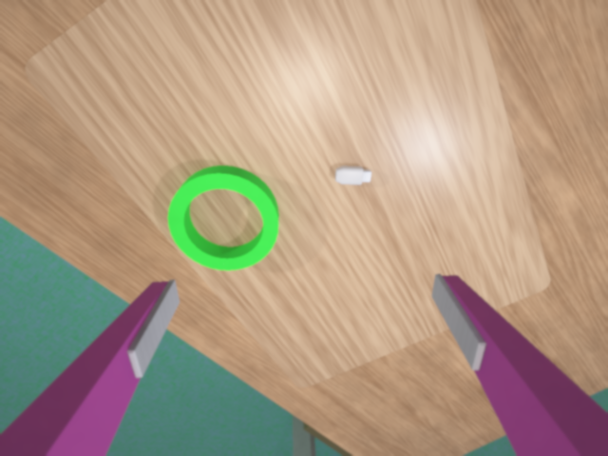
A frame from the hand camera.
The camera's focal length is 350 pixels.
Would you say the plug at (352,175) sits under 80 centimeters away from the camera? yes
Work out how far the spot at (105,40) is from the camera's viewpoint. Roughly 28.3 centimeters from the viewpoint.
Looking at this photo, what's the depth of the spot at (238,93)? Depth: 30.6 centimeters.
